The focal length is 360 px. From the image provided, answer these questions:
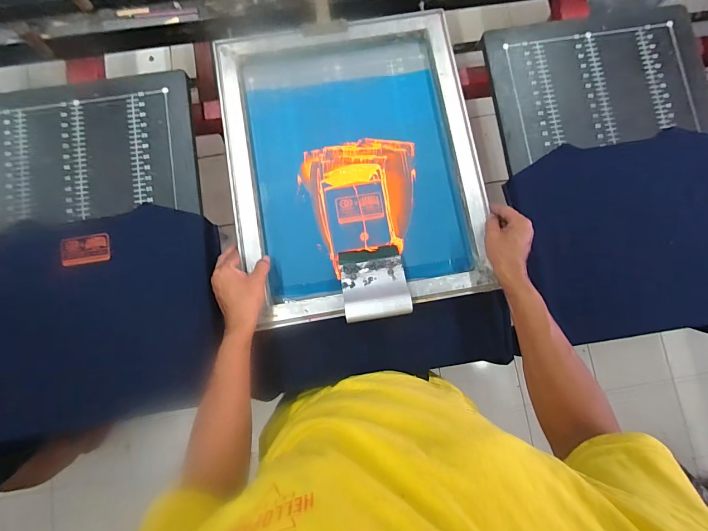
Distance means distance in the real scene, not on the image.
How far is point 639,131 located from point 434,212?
398 mm

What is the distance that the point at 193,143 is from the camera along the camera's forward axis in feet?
2.16

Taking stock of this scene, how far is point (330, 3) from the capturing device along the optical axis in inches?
25.01

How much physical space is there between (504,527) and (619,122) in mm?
724

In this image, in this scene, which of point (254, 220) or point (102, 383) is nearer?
point (254, 220)

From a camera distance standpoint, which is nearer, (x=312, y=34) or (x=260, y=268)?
(x=260, y=268)

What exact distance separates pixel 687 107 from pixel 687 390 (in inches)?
46.69

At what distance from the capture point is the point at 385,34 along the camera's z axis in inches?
25.66

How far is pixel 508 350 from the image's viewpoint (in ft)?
2.00

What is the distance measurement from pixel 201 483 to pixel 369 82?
67.9 cm

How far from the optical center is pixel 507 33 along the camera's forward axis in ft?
2.21

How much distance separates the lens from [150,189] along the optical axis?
25.15 inches

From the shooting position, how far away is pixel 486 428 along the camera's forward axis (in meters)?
0.33

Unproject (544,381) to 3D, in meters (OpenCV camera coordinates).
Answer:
(0.251, 0.153, 0.463)

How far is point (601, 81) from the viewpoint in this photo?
650 millimetres

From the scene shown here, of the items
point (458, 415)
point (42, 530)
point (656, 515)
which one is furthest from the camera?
point (42, 530)

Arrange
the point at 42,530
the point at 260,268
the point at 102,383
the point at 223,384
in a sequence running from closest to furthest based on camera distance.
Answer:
the point at 223,384
the point at 260,268
the point at 102,383
the point at 42,530

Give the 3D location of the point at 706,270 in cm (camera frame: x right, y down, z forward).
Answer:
(64.1, 0.9, 63.8)

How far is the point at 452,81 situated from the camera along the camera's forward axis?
2.044ft

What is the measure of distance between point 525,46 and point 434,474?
735 millimetres

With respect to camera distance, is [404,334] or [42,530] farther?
[42,530]

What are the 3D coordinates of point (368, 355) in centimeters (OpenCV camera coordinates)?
(2.3, 14.4, 56.7)

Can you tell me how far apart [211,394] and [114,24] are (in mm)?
695
